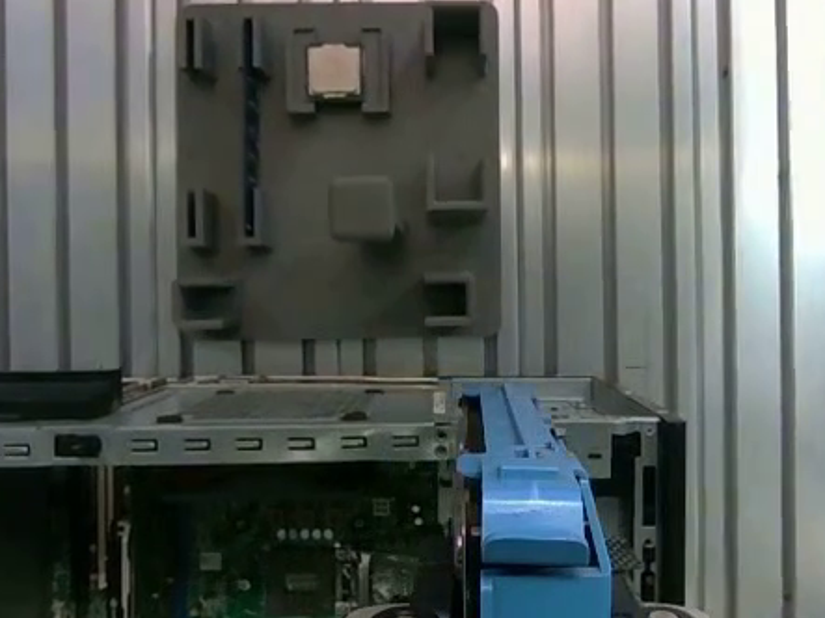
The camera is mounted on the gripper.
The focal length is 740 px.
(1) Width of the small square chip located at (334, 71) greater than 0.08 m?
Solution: No
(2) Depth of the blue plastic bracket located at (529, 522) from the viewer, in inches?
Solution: 4.8 in
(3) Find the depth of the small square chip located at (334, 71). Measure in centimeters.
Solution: 46.5 cm
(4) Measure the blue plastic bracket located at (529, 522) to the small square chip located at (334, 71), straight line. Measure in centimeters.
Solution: 39.7 cm
